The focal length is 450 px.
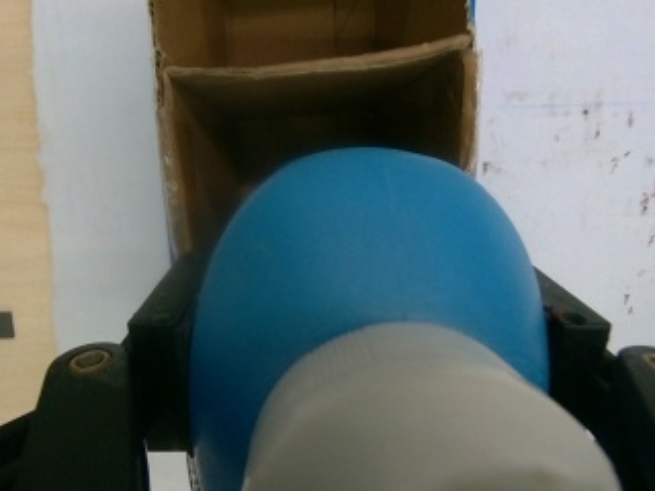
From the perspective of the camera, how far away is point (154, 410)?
0.251 ft

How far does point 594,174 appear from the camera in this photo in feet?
1.061

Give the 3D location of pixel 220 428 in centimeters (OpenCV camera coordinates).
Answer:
(-1.8, 3.0, 7.2)

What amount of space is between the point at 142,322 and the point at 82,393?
0.016 meters

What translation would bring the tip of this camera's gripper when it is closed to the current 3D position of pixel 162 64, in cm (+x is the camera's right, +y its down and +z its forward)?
(-5.4, -6.4, 2.1)

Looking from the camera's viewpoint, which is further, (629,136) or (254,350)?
(629,136)

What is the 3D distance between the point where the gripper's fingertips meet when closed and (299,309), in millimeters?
44

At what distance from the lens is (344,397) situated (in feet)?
0.175

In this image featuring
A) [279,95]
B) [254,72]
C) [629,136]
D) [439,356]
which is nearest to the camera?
[439,356]

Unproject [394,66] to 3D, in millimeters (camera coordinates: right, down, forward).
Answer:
(21, -58, 145)

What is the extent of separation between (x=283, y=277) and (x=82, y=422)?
1.38 inches

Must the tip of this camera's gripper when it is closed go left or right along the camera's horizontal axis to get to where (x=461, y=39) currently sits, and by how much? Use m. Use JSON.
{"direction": "right", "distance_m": 0.038}

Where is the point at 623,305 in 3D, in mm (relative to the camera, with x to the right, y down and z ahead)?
(218, 45, 339)

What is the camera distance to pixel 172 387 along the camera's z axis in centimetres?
7.6

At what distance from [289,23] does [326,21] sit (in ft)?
0.080

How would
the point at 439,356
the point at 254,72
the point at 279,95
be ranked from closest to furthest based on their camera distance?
1. the point at 439,356
2. the point at 254,72
3. the point at 279,95

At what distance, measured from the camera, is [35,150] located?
30.5 centimetres

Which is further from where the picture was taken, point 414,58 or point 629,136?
point 629,136

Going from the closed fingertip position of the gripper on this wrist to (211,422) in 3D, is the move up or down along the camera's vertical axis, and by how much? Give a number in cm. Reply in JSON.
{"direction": "down", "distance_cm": 2.2}

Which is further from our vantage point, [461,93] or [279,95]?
[279,95]

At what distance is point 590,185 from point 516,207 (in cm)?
5.4

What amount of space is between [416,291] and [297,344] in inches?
0.81

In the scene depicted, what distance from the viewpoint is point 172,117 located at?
138mm

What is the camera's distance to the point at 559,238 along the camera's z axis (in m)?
0.328

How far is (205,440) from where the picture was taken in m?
0.074

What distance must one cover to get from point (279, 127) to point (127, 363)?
0.806 feet

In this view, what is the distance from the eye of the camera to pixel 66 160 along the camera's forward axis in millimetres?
304
